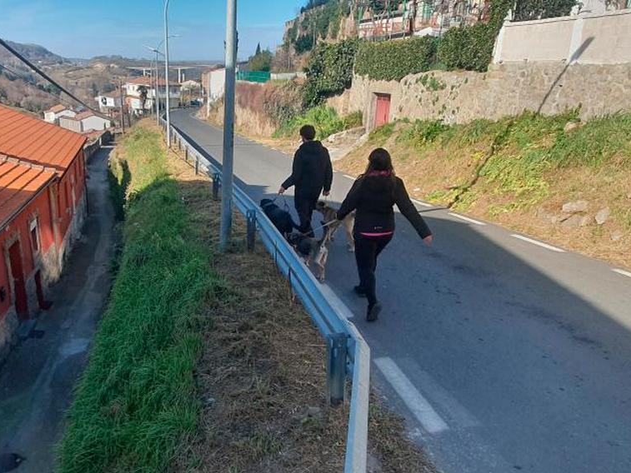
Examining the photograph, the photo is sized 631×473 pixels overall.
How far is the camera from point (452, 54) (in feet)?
54.0

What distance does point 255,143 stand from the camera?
83.2 feet

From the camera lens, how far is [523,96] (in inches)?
530

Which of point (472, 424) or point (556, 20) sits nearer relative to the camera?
point (472, 424)

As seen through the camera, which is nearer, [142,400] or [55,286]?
[142,400]

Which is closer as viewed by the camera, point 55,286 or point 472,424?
point 472,424

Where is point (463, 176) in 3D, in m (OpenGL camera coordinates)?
(3.38, 1.39, -12.40)

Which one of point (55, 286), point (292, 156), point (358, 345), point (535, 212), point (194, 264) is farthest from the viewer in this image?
point (292, 156)

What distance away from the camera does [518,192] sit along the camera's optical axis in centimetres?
1049

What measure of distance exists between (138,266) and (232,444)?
17.7ft

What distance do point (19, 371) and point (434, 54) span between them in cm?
1596

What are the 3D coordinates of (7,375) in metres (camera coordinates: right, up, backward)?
(-6.07, -2.77, -9.20)

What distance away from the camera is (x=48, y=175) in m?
12.9

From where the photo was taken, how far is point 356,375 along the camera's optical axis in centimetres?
312

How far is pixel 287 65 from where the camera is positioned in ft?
165

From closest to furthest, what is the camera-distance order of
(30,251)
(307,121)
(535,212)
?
(535,212) → (30,251) → (307,121)

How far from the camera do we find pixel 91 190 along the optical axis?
2802 centimetres

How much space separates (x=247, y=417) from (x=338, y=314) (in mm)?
1059

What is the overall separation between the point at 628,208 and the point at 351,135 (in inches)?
541

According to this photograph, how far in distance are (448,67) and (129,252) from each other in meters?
12.2

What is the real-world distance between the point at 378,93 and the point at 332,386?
18584 millimetres

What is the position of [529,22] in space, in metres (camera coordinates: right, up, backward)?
(5.27, 5.38, -13.54)

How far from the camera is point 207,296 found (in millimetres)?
5700
